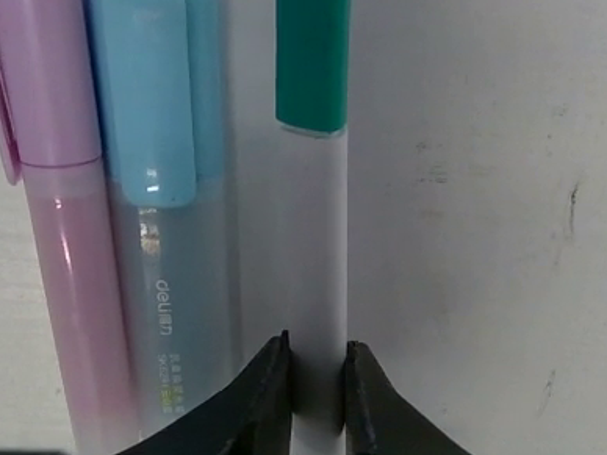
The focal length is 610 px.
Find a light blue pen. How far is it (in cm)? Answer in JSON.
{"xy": [150, 5], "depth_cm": 10.9}
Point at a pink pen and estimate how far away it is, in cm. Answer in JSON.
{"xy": [22, 0], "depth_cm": 10.2}
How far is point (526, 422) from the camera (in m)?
0.184
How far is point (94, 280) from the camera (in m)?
0.128
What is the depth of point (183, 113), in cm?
11.8
